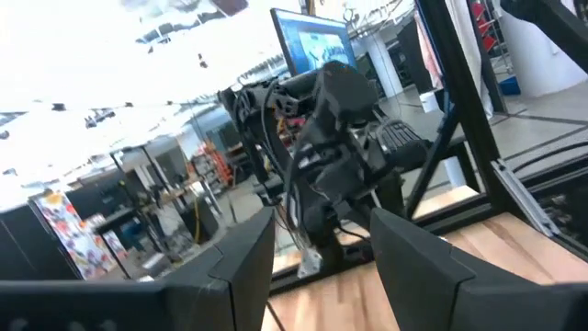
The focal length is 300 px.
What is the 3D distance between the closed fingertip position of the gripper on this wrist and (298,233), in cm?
51.1

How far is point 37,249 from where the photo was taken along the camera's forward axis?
13.159ft

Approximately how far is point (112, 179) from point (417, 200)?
4.137 meters

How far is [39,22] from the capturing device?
117.57 inches

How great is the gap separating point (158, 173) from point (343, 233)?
4555 mm

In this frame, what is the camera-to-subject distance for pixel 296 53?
911 mm

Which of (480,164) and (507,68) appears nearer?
(480,164)

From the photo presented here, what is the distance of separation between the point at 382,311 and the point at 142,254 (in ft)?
13.904

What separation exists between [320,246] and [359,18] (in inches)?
188.76

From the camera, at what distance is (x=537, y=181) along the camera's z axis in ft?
1.912

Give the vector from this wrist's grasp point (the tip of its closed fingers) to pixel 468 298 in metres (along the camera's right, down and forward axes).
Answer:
(0.022, 0.005, -0.055)

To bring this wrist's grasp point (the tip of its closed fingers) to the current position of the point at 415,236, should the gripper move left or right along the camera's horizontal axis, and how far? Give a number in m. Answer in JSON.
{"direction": "right", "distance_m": 0.022}

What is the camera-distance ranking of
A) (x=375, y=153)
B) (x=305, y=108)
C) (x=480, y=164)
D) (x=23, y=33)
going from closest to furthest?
(x=305, y=108) → (x=480, y=164) → (x=375, y=153) → (x=23, y=33)

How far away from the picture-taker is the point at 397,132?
3.801ft

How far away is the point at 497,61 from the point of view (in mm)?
4141

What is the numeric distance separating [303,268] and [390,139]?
2.106ft

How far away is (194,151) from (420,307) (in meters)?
5.111

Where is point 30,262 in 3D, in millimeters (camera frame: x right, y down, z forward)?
(-3544, 1255, 3927)

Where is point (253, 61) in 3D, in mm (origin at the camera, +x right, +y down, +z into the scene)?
(-697, -1712, 4752)

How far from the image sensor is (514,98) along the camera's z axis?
3983mm

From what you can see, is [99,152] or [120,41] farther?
[99,152]

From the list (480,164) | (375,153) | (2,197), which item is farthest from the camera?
(2,197)

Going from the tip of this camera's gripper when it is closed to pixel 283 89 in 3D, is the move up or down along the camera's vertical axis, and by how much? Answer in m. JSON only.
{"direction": "up", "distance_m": 0.131}

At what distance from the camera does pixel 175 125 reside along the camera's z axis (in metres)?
4.785

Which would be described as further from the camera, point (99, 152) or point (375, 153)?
point (99, 152)

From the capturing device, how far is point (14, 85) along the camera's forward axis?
2949 millimetres

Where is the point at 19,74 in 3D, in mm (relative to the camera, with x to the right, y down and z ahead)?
(-2802, -944, 2984)
